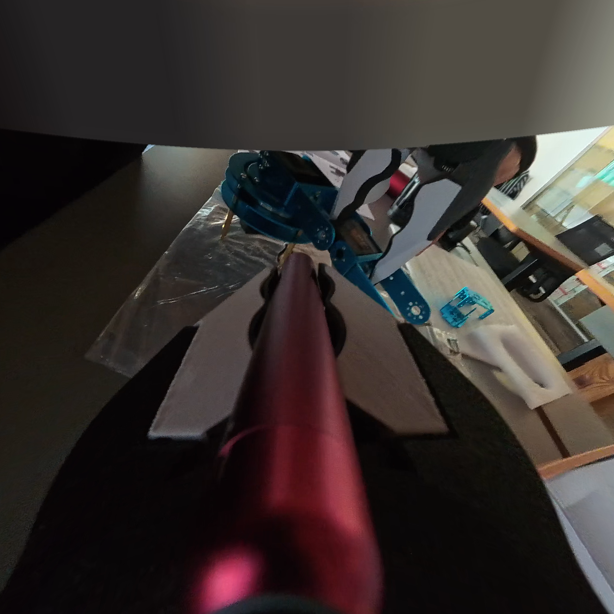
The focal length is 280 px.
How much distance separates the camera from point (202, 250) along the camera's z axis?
0.287 meters

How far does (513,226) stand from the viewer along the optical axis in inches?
57.45

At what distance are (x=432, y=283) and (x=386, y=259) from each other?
30.1 cm

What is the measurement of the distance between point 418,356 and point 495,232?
190.6cm

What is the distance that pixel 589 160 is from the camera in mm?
4040

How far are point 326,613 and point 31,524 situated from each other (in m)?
0.161

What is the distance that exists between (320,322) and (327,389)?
2.7 cm

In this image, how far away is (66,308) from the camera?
190 mm

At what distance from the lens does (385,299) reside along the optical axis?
0.366m

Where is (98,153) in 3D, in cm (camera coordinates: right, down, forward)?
(-19.7, -14.6, 26.0)

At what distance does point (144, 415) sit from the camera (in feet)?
0.219

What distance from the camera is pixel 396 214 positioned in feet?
2.026

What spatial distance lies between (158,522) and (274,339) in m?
0.039

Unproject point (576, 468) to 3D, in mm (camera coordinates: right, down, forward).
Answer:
(194, 115, 212)

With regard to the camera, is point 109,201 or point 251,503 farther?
point 109,201

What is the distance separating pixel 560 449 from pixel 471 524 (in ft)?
1.439

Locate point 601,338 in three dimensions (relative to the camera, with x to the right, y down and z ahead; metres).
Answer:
(1.039, 0.106, 1.026)

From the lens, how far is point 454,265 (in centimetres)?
61.2

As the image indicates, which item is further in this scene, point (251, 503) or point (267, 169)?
point (267, 169)

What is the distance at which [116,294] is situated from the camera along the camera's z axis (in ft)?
0.701

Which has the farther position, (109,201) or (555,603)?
(109,201)
